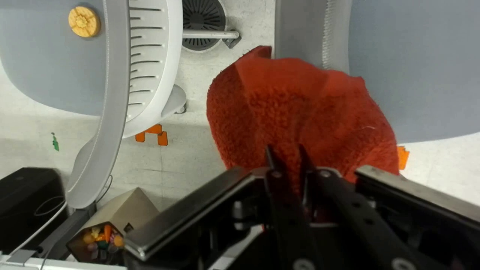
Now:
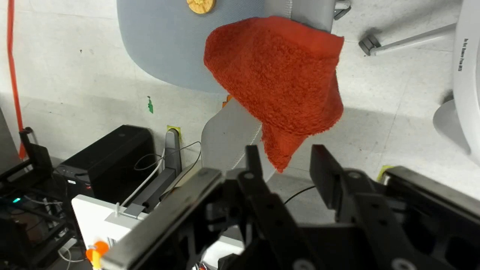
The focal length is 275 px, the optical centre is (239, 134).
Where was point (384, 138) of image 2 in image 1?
hidden
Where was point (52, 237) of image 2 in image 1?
out of view
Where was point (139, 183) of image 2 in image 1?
[43, 232]
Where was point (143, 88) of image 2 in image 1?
[45, 124]
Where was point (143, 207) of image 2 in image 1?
[33, 252]
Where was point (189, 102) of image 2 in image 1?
hidden
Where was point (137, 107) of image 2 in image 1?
[40, 146]
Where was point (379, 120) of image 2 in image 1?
hidden
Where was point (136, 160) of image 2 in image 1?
[38, 205]
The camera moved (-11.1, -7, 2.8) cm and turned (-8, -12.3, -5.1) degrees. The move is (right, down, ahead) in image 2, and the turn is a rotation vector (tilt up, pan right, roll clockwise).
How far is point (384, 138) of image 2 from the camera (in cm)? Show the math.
Match in image 1: hidden, so can't triangulate
Depth ≈ 113.1 cm
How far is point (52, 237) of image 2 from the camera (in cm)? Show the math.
Match in image 1: out of view, so can't triangulate
Depth ≈ 135.0 cm
